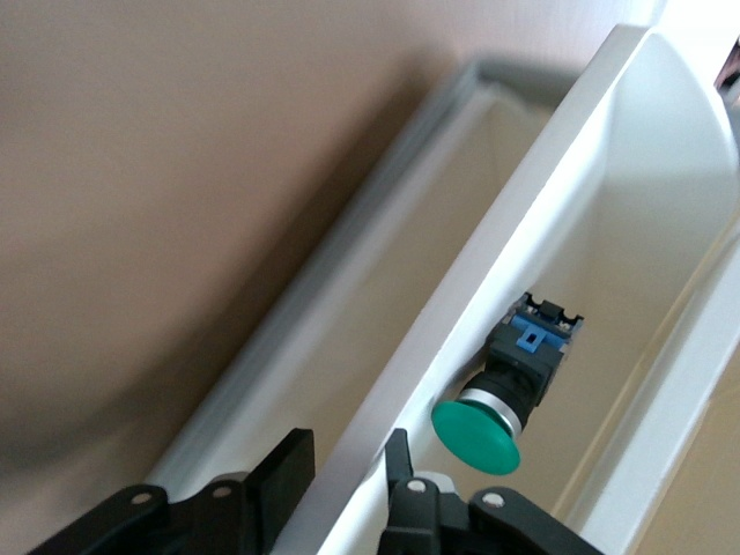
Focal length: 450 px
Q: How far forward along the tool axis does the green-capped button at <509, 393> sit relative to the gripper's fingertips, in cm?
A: Around 1.1 centimeters forward.
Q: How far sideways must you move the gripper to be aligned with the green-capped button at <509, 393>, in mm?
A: From here, 63 millimeters right.
